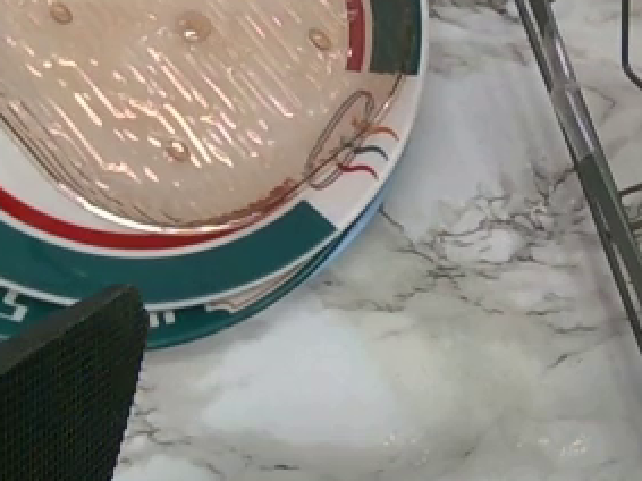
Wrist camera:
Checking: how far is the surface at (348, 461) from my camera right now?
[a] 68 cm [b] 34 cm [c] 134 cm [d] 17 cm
b
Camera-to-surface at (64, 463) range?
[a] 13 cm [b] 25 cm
a
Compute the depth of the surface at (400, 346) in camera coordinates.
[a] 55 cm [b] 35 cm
b
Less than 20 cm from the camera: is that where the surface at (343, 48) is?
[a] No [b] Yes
a
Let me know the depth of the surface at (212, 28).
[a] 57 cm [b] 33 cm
b
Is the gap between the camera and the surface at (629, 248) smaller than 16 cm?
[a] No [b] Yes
a
